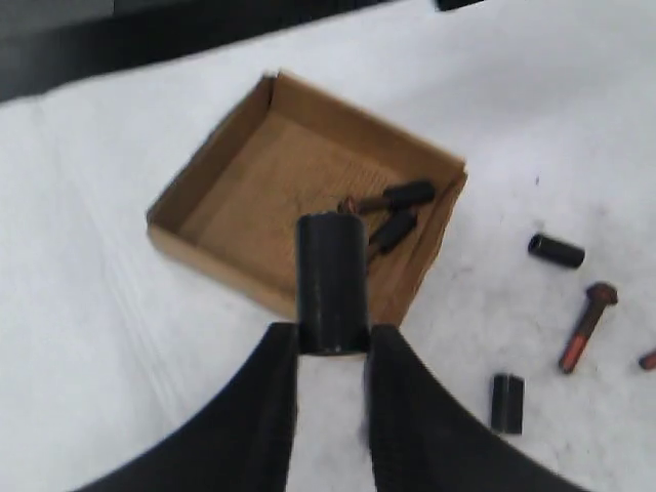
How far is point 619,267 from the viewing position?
0.36m

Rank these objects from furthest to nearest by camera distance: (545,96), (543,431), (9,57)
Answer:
(545,96) → (9,57) → (543,431)

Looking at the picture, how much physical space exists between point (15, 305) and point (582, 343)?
334 millimetres

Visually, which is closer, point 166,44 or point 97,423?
point 97,423

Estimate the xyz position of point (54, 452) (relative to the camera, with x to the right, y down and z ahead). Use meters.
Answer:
(-0.137, 0.114, 0.255)

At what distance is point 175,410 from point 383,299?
13.5 cm

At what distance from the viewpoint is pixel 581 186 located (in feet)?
1.26

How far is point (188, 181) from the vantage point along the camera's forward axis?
0.31 meters

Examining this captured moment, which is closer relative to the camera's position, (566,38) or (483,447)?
(483,447)

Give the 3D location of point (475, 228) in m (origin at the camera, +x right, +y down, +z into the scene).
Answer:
(0.102, 0.003, 0.353)

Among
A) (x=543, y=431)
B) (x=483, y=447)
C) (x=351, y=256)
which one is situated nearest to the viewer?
(x=483, y=447)

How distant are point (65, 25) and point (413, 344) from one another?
0.33 m

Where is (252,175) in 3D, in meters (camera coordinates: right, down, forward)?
(-0.051, -0.032, 0.337)

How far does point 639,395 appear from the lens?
321 mm

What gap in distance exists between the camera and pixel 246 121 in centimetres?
34.4

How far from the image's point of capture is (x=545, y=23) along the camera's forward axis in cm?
45.9

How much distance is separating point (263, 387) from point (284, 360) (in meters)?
0.01

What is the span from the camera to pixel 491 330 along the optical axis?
0.32 m

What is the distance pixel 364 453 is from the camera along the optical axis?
10.98 inches

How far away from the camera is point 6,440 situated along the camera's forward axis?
0.25 m

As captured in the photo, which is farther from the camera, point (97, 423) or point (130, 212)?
point (130, 212)

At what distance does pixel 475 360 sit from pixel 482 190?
124 mm
